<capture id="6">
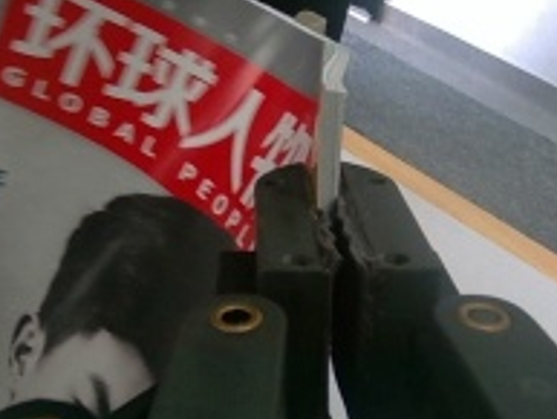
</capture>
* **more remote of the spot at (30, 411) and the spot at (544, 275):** spot at (544, 275)
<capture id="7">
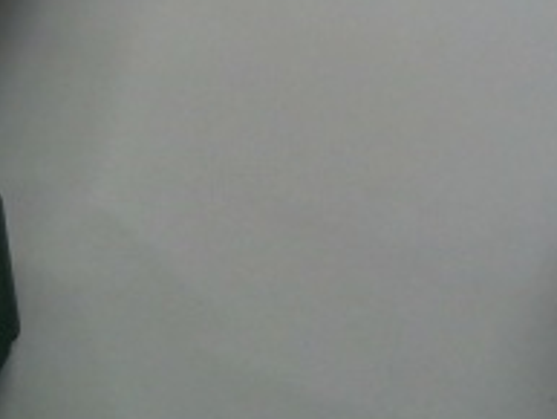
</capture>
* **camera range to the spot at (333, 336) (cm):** 9.6
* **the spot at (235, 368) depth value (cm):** 9.4
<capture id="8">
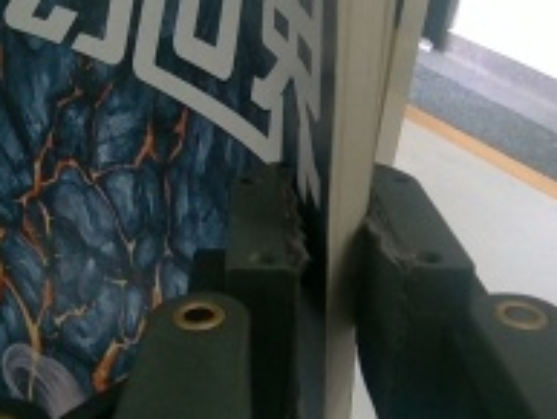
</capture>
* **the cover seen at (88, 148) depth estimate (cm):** 16.0
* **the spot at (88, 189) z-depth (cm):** 16.4
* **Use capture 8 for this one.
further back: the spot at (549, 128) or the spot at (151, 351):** spot at (549, 128)
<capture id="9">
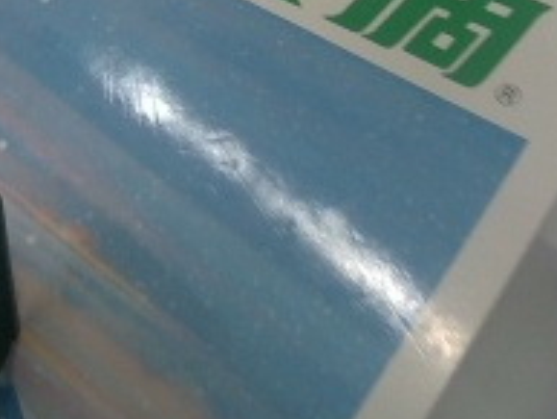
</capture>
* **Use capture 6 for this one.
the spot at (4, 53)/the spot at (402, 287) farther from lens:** spot at (4, 53)
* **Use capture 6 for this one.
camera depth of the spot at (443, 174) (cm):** 157.8
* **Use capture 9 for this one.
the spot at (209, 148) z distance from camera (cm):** 10.6
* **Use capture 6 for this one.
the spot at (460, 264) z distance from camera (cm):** 46.4
